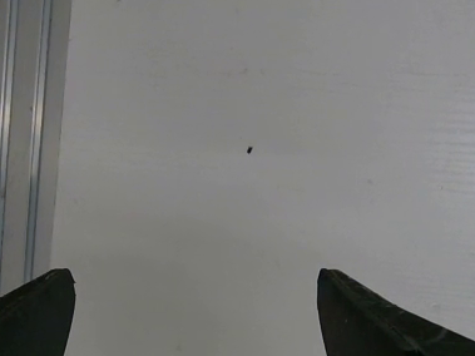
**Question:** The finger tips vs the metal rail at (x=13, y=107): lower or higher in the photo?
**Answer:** Lower.

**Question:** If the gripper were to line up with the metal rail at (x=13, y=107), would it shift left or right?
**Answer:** Left.

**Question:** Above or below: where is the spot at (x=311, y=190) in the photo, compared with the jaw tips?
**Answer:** Above.

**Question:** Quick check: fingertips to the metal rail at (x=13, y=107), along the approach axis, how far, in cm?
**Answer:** 21.8 cm.

